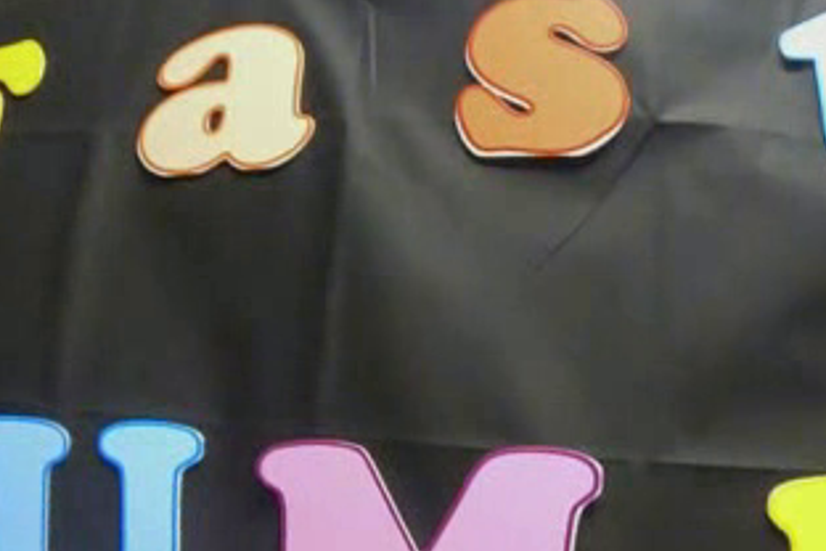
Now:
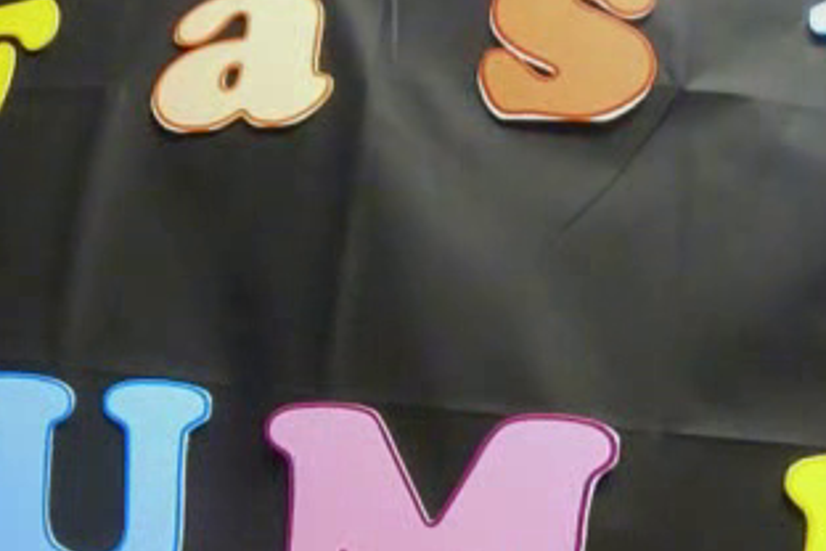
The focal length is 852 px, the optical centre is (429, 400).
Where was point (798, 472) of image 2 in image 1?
[780, 496]
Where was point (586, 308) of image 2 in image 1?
[567, 341]
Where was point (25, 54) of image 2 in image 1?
[12, 99]
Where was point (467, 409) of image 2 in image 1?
[453, 443]
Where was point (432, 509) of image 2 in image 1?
[421, 542]
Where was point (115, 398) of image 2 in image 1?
[109, 439]
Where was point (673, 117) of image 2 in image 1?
[648, 149]
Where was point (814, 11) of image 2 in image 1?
[785, 36]
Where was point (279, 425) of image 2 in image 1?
[270, 463]
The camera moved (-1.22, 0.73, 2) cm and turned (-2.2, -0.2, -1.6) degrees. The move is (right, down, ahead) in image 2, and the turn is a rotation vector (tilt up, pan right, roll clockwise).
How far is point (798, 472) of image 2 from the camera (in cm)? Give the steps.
In image 1: (780, 496)
Lens distortion: too large to triangulate
Depth ≈ 77.1 cm
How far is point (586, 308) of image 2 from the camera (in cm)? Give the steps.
In image 1: (567, 341)
Lens distortion: too large to triangulate
Depth ≈ 83.8 cm
